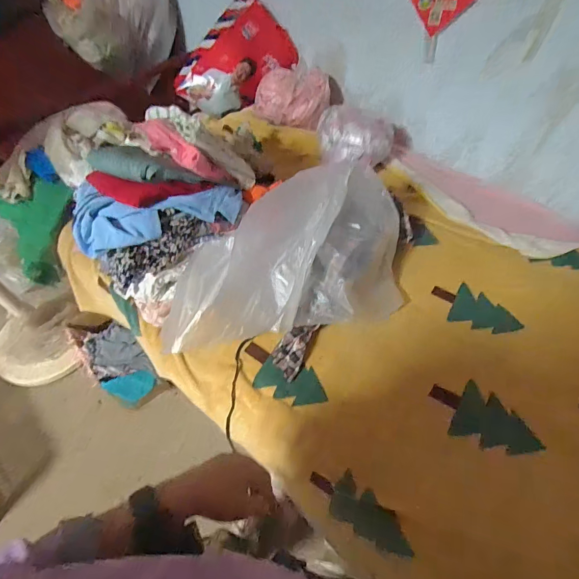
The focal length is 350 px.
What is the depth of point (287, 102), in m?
1.195
